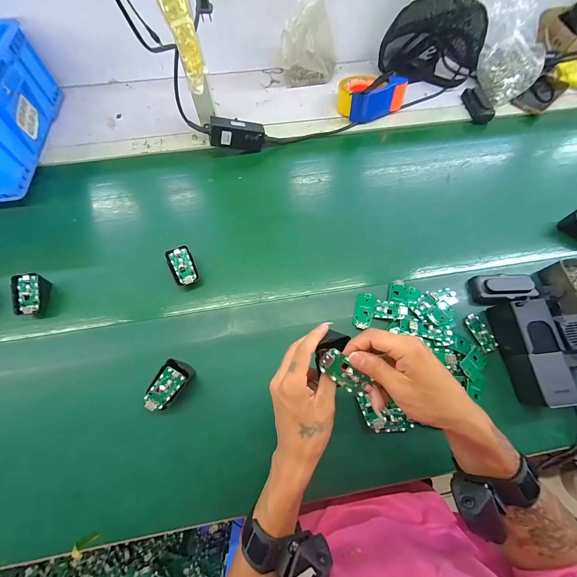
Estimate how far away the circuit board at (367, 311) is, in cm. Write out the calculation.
Opposite edges: (370, 294), (357, 328)
Actual span ≈ 6.4 cm
Span in the image = √((370 − 357)² + (328 − 294)²) = 36 px
Focal length ≈ 270 px
Distance from the camera = focal length × actual span ÷ span in the image = 270 × 6.4 ÷ 36 = 48.0 cm
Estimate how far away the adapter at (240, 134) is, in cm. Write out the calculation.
Opposite edges: (209, 130), (265, 140)
Actual span ≈ 12.4 cm
Span in the image = √((265 − 209)² + (140 − 130)²) = 57 px
Distance from the camera = focal length × actual span ÷ span in the image = 270 × 12.4 ÷ 57 = 58.7 cm
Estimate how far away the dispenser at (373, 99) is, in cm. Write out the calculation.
Opposite edges: (337, 97), (404, 97)
Actual span ≈ 16.3 cm
Span in the image = 404 − 337 = 67 px
Distance from the camera = focal length × actual span ÷ span in the image = 270 × 16.3 ÷ 67 = 65.7 cm
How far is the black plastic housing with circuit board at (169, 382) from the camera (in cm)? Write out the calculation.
Opposite edges: (185, 363), (146, 409)
Actual span ≈ 8.9 cm
Span in the image = √((185 − 146)² + (409 − 363)²) = 60 px
Distance from the camera = focal length × actual span ÷ span in the image = 270 × 8.9 ÷ 60 = 40.0 cm
